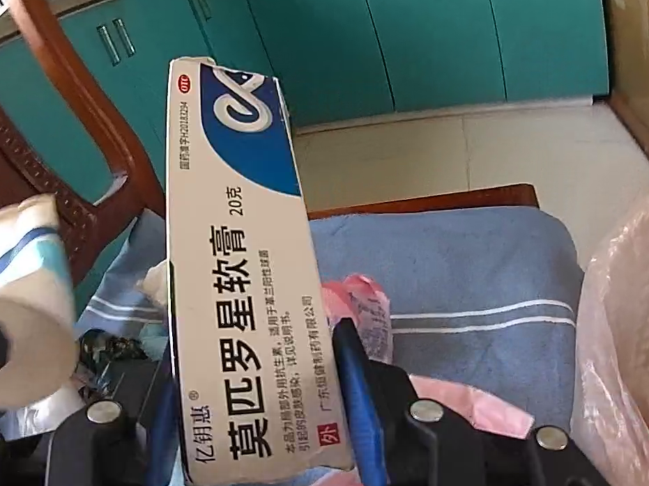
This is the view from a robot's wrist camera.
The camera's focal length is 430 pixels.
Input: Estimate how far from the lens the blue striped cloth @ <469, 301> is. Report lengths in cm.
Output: ~26.9 cm.
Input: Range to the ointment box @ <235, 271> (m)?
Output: ~0.110 m.
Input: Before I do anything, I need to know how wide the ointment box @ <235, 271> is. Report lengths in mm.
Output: ~40 mm.
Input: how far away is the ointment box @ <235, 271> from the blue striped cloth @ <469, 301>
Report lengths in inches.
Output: ~8.7 in.
